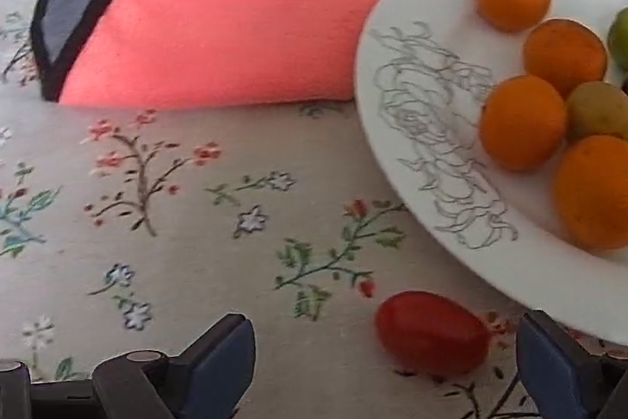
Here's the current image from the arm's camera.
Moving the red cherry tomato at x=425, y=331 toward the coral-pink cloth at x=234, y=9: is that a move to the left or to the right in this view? left
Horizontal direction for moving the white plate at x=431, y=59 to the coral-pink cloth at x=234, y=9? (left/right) left
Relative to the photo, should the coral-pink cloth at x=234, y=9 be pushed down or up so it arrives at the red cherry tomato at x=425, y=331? down
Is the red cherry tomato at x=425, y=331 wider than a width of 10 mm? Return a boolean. True
